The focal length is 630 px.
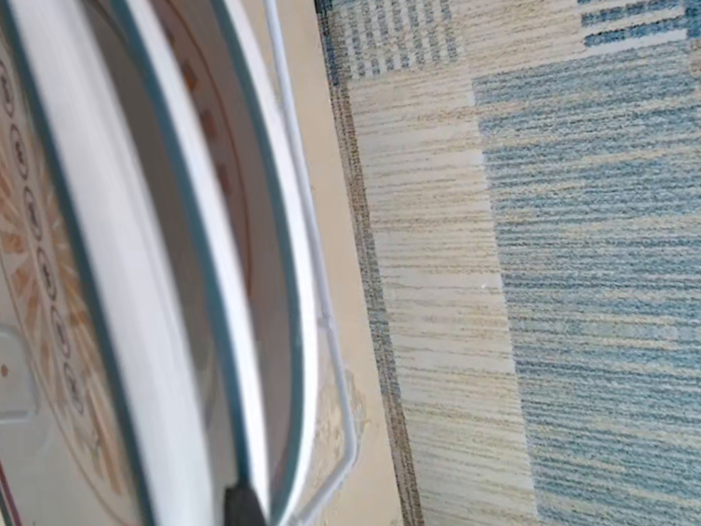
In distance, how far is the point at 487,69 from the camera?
529 millimetres

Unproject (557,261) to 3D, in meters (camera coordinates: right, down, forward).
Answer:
(0.158, -0.006, 0.556)

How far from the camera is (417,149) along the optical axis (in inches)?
22.61

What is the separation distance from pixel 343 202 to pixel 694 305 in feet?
0.855

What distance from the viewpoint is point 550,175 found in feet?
1.758

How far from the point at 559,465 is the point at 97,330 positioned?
60.2cm

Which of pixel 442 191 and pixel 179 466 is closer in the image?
pixel 179 466

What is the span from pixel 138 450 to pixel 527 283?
0.536 meters

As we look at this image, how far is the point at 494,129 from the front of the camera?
0.543 metres

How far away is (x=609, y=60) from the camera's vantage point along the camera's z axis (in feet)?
1.624

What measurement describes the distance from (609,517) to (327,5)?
0.473m

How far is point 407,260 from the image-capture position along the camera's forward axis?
24.10 inches

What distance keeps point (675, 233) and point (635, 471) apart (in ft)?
0.614

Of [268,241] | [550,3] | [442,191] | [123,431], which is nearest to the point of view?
[123,431]

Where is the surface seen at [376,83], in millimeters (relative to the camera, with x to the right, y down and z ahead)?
(19, -154, 569)

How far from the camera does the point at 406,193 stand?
591mm

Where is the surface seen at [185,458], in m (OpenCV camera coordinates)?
(-0.016, 0.017, 0.061)

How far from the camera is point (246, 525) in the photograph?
8.7 centimetres

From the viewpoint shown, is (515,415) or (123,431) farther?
(515,415)

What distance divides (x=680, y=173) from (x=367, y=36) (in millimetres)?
257

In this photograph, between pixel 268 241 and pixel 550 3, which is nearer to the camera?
pixel 268 241

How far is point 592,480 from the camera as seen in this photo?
0.602 meters

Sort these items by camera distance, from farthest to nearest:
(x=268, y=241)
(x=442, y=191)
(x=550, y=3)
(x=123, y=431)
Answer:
(x=442, y=191) > (x=550, y=3) > (x=268, y=241) > (x=123, y=431)
